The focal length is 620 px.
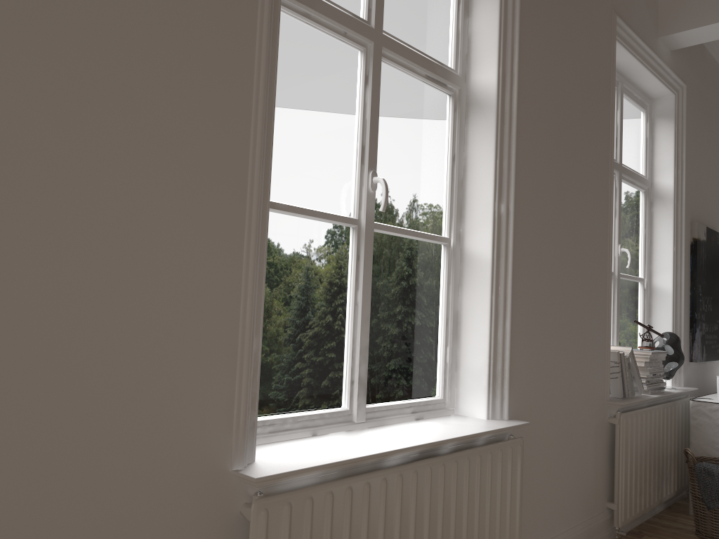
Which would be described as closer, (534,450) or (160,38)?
(160,38)

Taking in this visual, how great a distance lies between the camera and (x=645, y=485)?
10.4 ft

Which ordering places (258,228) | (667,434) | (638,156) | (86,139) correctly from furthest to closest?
(638,156) > (667,434) > (258,228) > (86,139)

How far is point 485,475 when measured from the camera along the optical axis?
2.05 meters

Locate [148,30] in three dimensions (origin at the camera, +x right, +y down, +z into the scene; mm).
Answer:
(-431, -489, 1273)

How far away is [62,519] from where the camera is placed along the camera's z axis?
1.14 metres

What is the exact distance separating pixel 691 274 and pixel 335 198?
3062 millimetres

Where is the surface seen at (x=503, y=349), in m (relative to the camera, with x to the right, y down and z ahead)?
(0.54, 0.30, 2.31)

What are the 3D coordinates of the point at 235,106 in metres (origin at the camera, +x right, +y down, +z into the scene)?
(-0.28, -0.37, 1.43)

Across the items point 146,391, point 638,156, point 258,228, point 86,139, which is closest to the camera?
point 86,139

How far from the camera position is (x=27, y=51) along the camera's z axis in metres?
1.10

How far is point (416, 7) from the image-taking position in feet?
7.48

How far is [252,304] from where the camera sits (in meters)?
1.44

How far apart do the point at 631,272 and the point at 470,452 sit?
236cm

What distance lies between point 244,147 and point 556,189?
1623mm

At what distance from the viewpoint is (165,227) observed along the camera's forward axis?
129 cm

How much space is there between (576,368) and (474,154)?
1084mm

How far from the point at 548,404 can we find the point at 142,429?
1.79 m

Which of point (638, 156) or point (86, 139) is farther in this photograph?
point (638, 156)

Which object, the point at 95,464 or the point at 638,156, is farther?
the point at 638,156

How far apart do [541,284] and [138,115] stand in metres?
1.77

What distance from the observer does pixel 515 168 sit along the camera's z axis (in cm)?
236

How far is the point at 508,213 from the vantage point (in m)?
2.34
